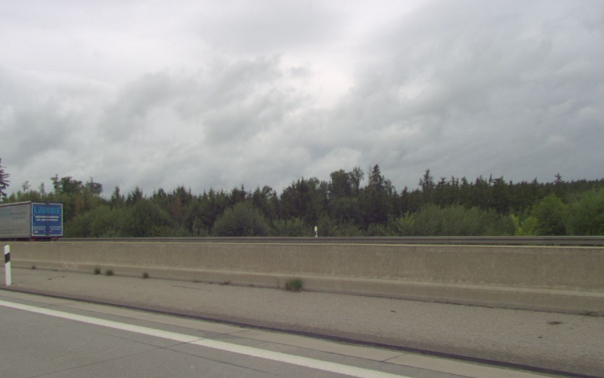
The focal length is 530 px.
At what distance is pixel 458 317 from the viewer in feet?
24.7

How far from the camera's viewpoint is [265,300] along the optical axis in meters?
9.59

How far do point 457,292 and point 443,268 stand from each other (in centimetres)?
45

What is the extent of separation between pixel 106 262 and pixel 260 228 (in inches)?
1975

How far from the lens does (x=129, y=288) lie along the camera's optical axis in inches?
472

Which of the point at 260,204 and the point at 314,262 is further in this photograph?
the point at 260,204

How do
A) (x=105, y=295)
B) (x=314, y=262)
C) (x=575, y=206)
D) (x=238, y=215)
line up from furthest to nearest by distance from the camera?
1. (x=238, y=215)
2. (x=575, y=206)
3. (x=105, y=295)
4. (x=314, y=262)

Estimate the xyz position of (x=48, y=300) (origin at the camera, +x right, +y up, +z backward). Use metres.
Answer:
(-5.74, -2.44, -11.40)

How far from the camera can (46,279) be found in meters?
14.7

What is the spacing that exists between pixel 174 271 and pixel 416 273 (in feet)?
20.5

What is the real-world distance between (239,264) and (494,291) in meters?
5.38

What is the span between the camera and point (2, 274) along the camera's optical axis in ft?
54.6

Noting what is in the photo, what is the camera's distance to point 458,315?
7.66m

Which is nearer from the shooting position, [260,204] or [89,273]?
[89,273]

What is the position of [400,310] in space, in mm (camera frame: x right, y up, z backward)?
(1502, -1819, -8102)

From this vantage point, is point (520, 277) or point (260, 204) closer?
point (520, 277)

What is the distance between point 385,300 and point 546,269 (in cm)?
247

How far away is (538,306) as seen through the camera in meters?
7.53

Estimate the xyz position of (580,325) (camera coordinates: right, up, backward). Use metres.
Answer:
(3.54, -1.69, -6.86)

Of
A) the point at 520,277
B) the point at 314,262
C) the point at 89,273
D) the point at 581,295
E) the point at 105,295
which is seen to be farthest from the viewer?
the point at 89,273

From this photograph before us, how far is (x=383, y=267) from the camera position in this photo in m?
9.15

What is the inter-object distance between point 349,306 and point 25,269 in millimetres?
13300

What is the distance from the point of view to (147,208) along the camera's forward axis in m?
76.9
